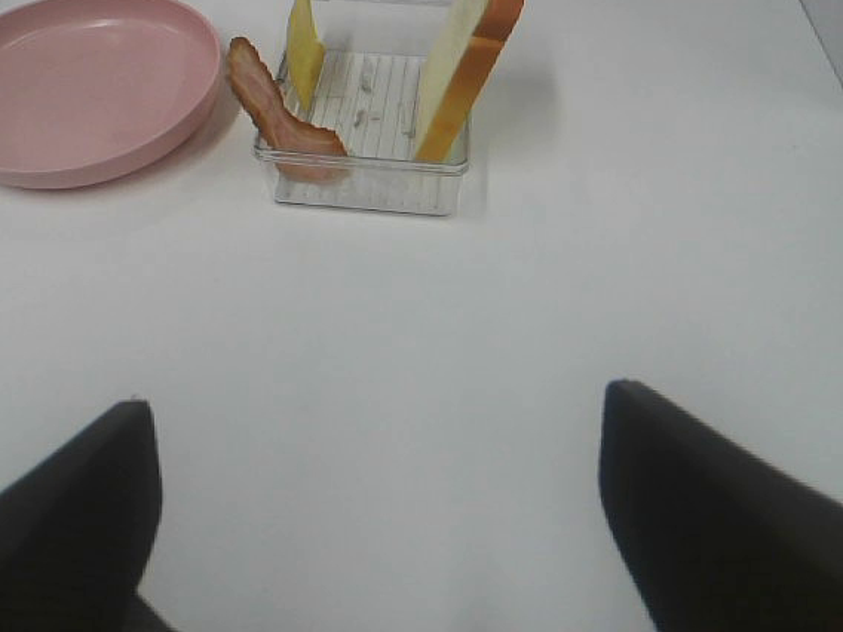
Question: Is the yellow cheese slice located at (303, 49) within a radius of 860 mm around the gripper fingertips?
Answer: yes

